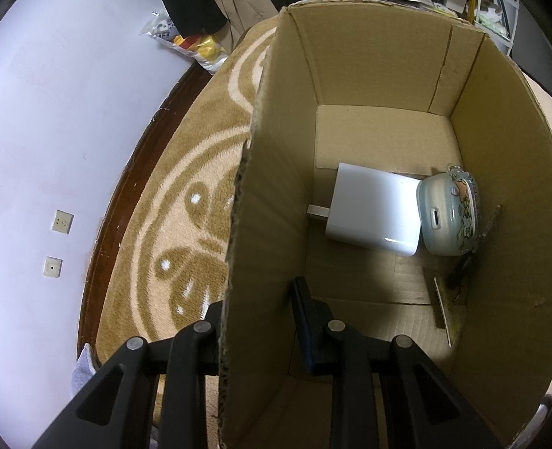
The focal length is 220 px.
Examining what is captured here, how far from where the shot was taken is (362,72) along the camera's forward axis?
0.133 meters

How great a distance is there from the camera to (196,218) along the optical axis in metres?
0.215

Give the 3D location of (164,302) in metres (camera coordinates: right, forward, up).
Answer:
(-0.116, 0.204, -0.081)

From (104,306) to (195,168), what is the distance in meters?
0.236

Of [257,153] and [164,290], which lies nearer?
[257,153]

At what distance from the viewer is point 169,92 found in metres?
0.856

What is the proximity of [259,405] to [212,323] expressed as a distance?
5.5 centimetres

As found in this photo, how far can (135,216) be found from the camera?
25.0cm

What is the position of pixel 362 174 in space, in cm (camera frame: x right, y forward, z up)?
(5.7, 13.6, 3.3)

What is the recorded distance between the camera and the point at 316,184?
6.70 inches

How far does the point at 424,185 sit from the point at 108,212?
42.87 inches

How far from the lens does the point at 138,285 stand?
22.0 centimetres

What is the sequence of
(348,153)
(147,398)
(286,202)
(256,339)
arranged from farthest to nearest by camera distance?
(348,153)
(286,202)
(256,339)
(147,398)

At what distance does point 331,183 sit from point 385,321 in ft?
0.362

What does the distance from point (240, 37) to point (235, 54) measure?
0.677 meters

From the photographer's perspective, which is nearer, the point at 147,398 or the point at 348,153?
the point at 147,398

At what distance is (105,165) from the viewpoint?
28.55 inches

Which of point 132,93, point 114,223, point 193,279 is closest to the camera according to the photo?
point 193,279

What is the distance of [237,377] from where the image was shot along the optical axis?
6.4 centimetres

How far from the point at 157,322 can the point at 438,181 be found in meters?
0.277

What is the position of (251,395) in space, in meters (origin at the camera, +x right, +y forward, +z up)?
(-0.010, 0.075, -0.073)

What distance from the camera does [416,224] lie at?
0.390 feet

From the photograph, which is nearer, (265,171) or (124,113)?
(265,171)
